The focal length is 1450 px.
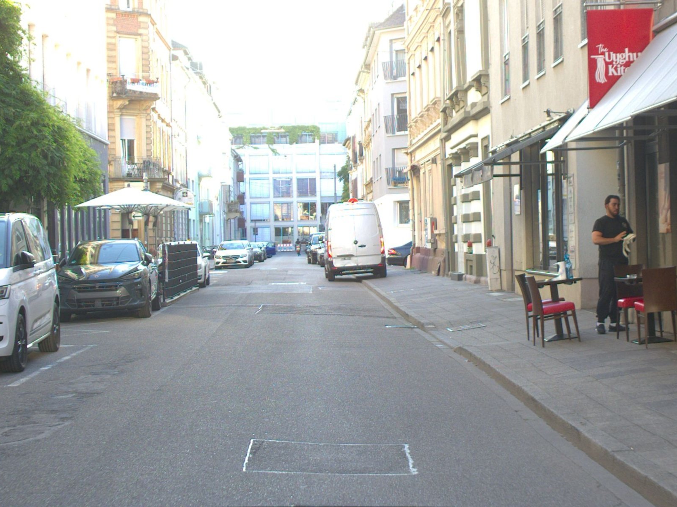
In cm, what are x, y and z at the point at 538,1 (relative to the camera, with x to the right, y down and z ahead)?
(392, -492, 2840)

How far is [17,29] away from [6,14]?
1.57 feet

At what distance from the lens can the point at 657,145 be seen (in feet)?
62.1

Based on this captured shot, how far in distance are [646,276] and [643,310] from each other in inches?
24.8

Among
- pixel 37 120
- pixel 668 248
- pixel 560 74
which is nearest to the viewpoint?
pixel 668 248

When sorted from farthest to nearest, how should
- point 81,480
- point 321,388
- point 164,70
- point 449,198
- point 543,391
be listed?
point 164,70
point 449,198
point 321,388
point 543,391
point 81,480

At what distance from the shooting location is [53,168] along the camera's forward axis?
1292 inches

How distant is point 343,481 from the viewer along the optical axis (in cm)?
923

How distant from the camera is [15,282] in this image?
644 inches

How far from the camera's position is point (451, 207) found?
47.1 m

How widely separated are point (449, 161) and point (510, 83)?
15.3m

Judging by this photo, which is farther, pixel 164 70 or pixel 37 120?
pixel 164 70

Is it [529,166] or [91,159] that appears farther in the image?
[91,159]

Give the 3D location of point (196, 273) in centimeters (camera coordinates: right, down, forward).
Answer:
(-370, 52, 3792)

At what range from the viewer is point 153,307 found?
28.0 meters

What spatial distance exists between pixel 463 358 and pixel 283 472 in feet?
29.6

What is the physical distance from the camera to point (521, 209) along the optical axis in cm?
3159

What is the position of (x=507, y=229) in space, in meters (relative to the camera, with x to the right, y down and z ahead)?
(3.85, -0.55, 33.16)

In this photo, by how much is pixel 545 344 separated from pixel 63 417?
7402 millimetres

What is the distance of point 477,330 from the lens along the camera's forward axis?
22.8 m

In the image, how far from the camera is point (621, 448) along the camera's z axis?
9.93 m

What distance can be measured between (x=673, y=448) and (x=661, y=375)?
4.01 meters

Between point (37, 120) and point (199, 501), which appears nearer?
point (199, 501)
